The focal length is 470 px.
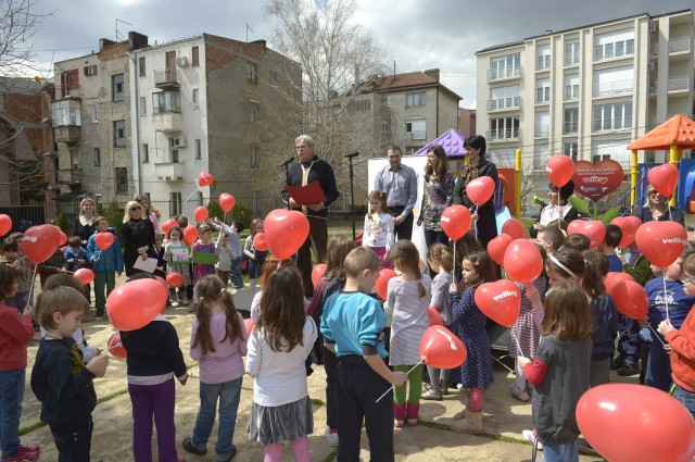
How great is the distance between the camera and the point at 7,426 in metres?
3.24

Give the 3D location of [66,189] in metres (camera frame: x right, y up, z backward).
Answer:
(-21.72, 3.19, -36.22)

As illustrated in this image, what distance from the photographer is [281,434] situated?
2.76 meters

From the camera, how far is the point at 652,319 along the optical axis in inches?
142

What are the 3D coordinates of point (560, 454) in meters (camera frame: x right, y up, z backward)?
(1.18, -1.23, -2.58)

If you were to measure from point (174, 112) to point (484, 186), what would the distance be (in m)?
30.6

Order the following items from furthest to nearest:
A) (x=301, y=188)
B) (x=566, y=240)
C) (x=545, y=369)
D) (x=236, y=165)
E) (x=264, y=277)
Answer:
(x=236, y=165) > (x=301, y=188) > (x=566, y=240) > (x=264, y=277) > (x=545, y=369)

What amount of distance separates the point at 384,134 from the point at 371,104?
274 centimetres

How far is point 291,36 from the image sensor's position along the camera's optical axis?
24406 millimetres

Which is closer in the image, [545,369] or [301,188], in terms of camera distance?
[545,369]

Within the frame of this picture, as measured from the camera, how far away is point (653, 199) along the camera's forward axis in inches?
242

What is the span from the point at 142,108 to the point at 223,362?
34.3 meters

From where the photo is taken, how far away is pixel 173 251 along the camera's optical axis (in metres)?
8.24

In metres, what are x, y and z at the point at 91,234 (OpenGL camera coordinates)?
(-4.26, -0.05, -7.79)

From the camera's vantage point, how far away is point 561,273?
3152mm

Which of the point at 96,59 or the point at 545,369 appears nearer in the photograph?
the point at 545,369

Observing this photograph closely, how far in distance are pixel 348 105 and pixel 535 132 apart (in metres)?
23.0

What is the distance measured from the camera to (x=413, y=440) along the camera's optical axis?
345cm

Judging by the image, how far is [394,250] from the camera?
3.37m

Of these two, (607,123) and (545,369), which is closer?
(545,369)

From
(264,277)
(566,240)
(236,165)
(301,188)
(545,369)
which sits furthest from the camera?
(236,165)

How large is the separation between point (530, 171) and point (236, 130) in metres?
23.8

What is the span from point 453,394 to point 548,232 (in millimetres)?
1765
